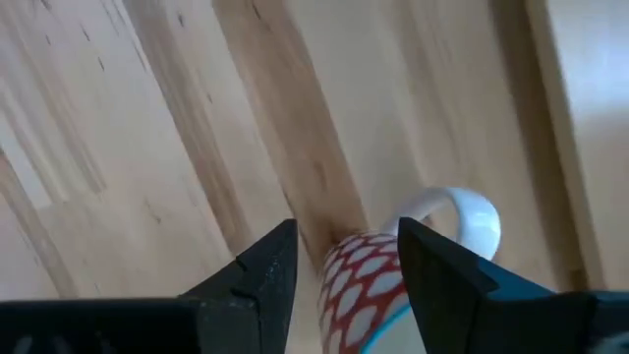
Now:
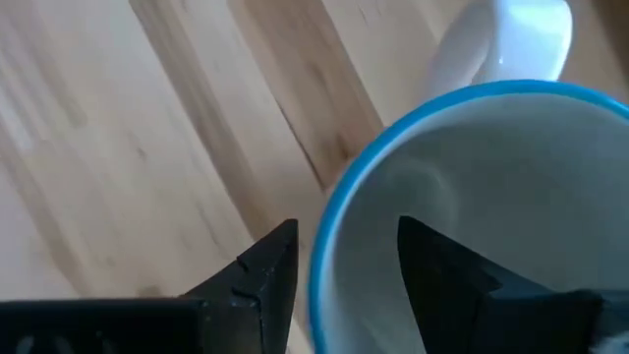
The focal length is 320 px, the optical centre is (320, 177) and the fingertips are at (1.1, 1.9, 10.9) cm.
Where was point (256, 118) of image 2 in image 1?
[262, 199]
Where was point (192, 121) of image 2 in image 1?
[206, 196]
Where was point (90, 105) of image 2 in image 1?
[111, 174]
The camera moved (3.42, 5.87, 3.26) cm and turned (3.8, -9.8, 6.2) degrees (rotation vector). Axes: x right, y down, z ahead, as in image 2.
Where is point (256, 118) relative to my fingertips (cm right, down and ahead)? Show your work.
In image 1: (262, 199)
Lens distortion: small
Without the rotation = (262, 199) rotated by (-3.8, 9.8, -6.2) degrees = (321, 223)
Shift in y = 223 − 118 = 105 px
Pixels from centre = 223 − 177 = 46 px
Depth = (focal length × move down − pixels from centre × move ahead) / shift = (320 × 5.87 − 46 × 3.26) / 105 = (1878.4 − 149.96) / 105 = 1728.44 / 105 = 16.5 cm
Right of the camera = (x − centre x) × depth / focal length = (256 − 320) × 16.5 / 320 = -3.3 cm
Down from the camera = (y − centre y) × depth / focal length = (118 − 177) × 16.5 / 320 = -3.0 cm
Offset = (right, down, depth) − fingertips = (-3.3, -3.0, 16.5) − (1.1, 1.9, 10.9) = (-4.4, -4.9, 5.6) cm
Between the fingers? no
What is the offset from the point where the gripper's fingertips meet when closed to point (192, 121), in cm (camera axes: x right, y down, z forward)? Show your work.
In image 1: (206, 196)
Lens distortion: small
Without the rotation = (206, 196) rotated by (-3.8, 9.8, -6.2) degrees = (268, 225)
Shift in y = 225 − 121 = 104 px
Pixels from centre = 225 − 177 = 48 px
Depth = (focal length × move down − pixels from centre × move ahead) / shift = (320 × 5.87 − 48 × 3.26) / 104 = (1878.4 − 156.48) / 104 = 1721.92 / 104 = 16.6 cm
Right of the camera = (x − centre x) × depth / focal length = (192 − 320) × 16.6 / 320 = -6.6 cm
Down from the camera = (y − centre y) × depth / focal length = (121 − 177) × 16.6 / 320 = -2.9 cm
Offset = (right, down, depth) − fingertips = (-6.6, -2.9, 16.6) − (1.1, 1.9, 10.9) = (-7.7, -4.8, 5.7) cm
Between the fingers? no
